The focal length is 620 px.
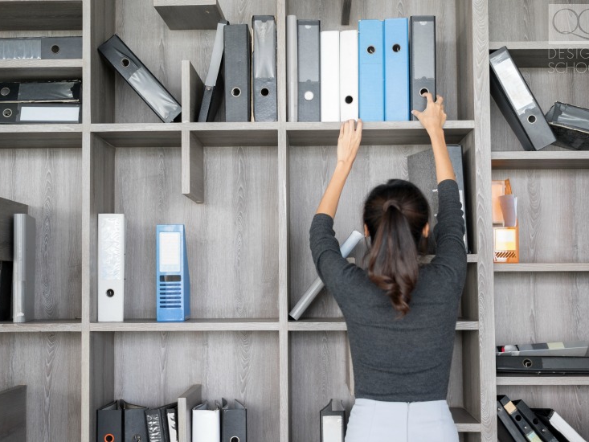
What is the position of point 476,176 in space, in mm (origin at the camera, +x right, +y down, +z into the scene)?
(588, -144, 2024)

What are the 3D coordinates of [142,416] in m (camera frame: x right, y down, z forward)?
(-0.51, 0.65, 2.07)

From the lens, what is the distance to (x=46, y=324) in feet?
6.64

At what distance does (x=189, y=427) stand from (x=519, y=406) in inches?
42.9

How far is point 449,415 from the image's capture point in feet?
4.92

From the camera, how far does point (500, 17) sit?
236 cm

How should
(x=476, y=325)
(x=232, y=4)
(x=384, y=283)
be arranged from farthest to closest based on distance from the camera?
1. (x=232, y=4)
2. (x=476, y=325)
3. (x=384, y=283)

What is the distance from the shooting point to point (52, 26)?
233 cm

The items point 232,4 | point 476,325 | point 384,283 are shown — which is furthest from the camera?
point 232,4

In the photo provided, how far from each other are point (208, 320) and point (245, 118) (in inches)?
28.1

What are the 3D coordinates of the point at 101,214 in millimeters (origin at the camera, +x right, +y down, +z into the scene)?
(-650, -20, 2089)

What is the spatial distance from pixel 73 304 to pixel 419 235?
1409 millimetres

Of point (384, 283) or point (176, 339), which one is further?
point (176, 339)

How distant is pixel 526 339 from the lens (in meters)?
2.27

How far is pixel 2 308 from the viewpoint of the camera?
2.12 m

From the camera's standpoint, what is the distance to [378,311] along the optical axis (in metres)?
1.41

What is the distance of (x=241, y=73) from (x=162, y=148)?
48 centimetres

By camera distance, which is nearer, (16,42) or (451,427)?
(451,427)

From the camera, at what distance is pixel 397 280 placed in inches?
54.1

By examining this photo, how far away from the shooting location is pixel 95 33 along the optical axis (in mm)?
2122

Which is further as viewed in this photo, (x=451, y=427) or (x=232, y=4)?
(x=232, y=4)

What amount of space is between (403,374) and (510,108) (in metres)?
1.11

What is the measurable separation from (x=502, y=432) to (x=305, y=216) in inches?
38.9
